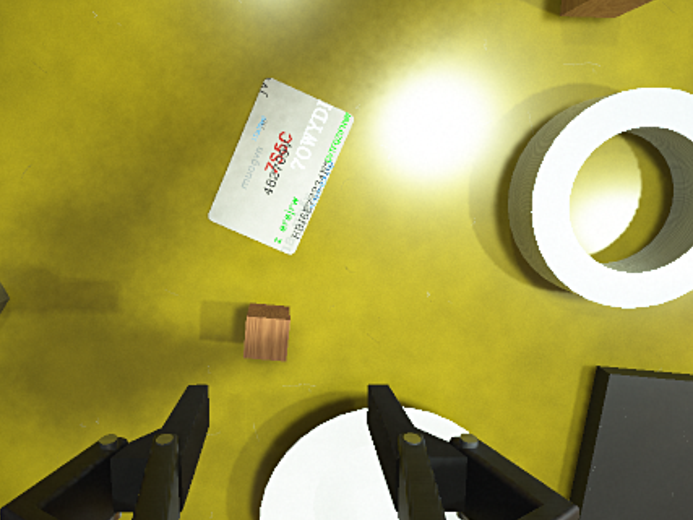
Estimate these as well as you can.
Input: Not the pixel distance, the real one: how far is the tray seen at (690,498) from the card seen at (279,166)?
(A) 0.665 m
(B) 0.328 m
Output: B
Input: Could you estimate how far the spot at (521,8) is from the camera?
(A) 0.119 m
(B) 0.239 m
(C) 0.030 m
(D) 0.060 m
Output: B
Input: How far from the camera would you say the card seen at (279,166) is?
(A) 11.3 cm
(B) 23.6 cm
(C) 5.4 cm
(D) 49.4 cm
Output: B
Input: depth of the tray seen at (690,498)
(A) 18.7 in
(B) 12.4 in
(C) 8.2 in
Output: B
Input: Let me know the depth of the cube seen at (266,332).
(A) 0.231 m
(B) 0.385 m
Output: A
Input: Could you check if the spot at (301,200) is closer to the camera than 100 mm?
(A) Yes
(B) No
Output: B
